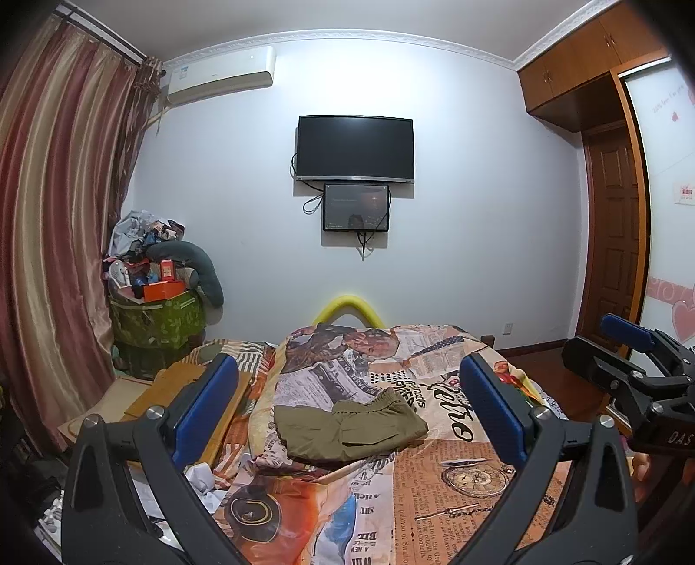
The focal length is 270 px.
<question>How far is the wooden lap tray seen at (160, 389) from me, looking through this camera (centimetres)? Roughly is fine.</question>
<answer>65</answer>
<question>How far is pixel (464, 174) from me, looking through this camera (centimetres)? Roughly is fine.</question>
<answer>160</answer>
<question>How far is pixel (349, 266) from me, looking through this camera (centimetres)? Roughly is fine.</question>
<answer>168</answer>
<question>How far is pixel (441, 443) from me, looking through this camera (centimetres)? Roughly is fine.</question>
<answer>47</answer>
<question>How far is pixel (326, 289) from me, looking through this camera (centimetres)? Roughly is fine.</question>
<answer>170</answer>
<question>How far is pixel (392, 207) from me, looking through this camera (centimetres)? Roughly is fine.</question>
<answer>163</answer>
